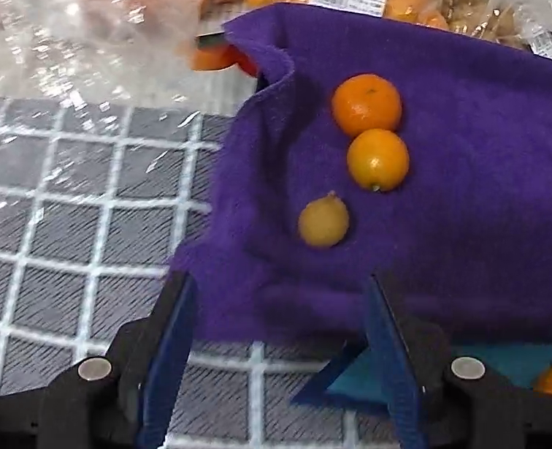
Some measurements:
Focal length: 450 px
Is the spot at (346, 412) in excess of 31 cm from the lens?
nope
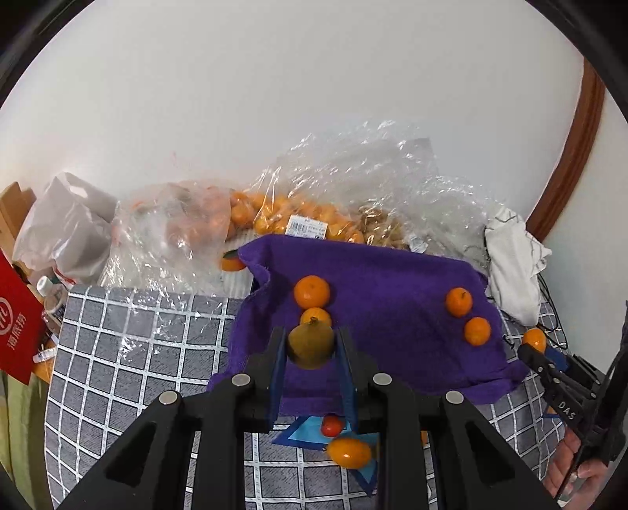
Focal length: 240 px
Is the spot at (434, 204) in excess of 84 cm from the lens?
nope
